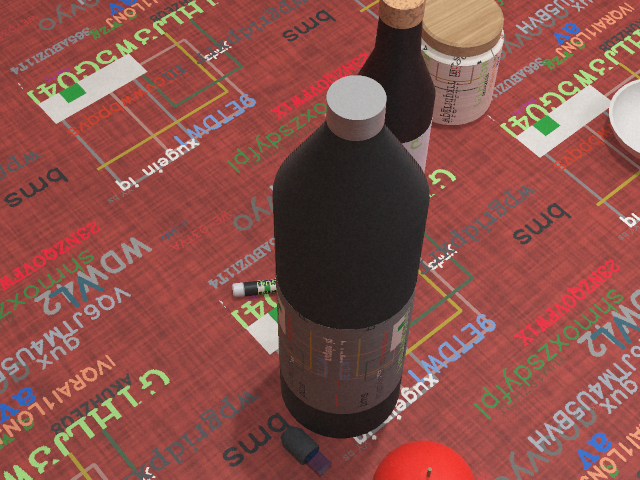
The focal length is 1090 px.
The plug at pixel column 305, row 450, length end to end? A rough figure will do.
around 0.04 meters
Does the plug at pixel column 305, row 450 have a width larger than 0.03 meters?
no
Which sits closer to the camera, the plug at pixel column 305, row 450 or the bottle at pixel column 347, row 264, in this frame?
the bottle
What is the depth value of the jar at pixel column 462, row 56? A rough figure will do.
around 0.87 meters
